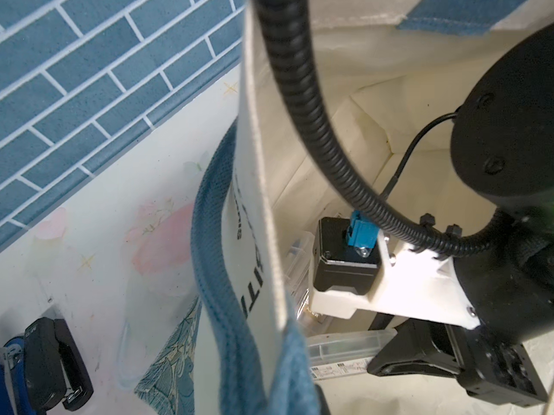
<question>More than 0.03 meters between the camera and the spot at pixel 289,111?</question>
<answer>yes</answer>
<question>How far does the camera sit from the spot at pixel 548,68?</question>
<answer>0.088 meters</answer>
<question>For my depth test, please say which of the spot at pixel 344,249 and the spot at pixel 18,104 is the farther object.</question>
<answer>the spot at pixel 18,104</answer>
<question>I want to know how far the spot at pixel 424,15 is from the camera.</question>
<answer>0.107 meters</answer>
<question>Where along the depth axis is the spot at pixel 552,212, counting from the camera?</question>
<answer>0.084 meters</answer>
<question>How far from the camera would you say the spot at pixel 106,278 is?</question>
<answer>0.399 meters</answer>
